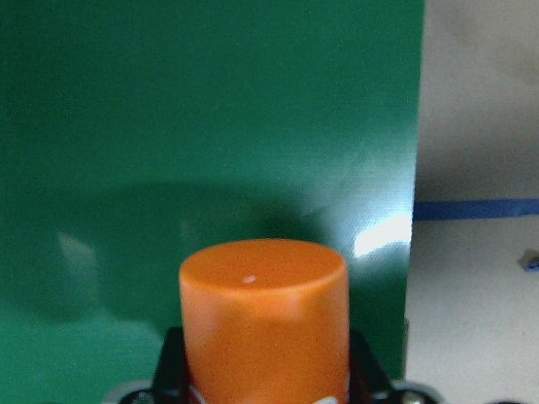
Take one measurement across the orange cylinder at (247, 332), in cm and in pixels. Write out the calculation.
Real size: about 4.4 cm
Edges: (183, 332), (347, 332)
Apparent size = 347 - 183 = 164 px
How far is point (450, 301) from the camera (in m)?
0.256
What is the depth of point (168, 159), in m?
0.158
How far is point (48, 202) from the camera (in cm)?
15.6
